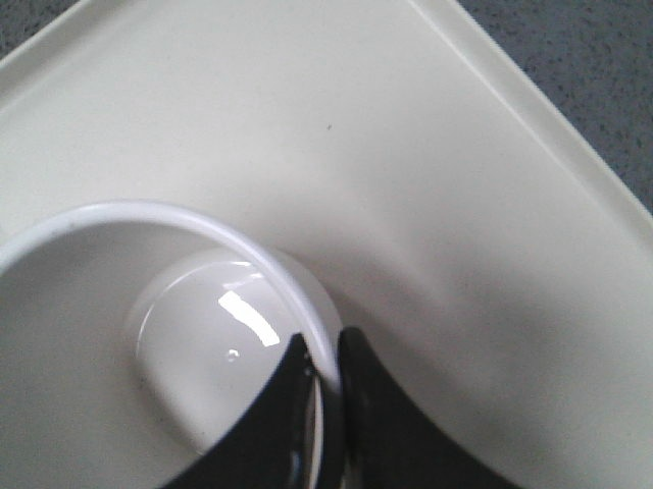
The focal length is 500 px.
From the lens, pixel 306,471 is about 64 mm away.
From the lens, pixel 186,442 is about 162 mm away.
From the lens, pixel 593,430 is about 205 mm away.
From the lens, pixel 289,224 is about 205 mm away.
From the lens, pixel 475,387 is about 204 mm away.
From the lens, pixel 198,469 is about 65 mm away.
